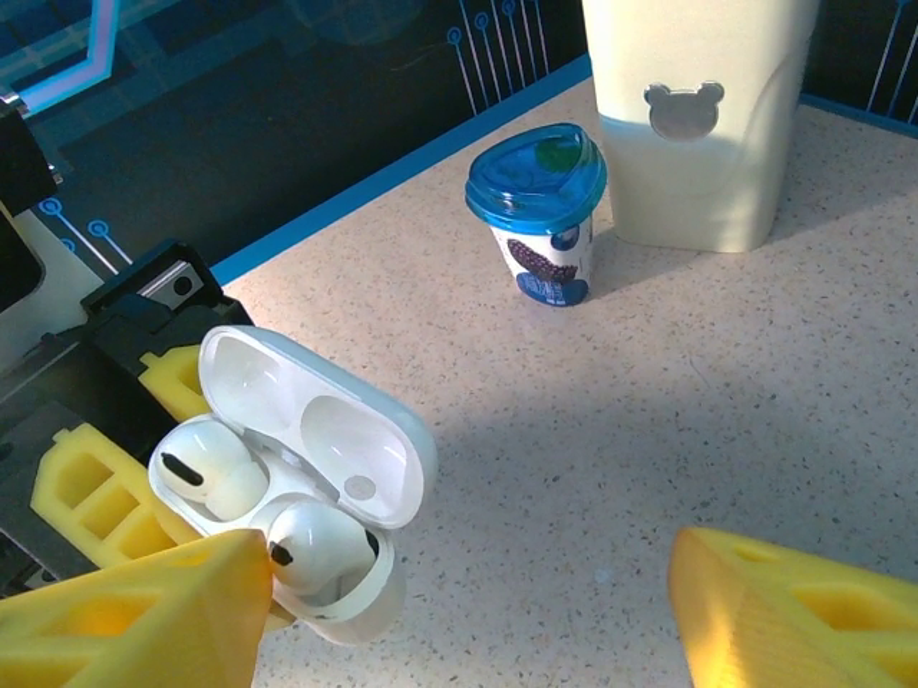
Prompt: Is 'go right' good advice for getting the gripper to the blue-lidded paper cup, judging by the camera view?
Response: yes

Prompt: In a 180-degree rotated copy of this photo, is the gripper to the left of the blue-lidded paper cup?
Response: no

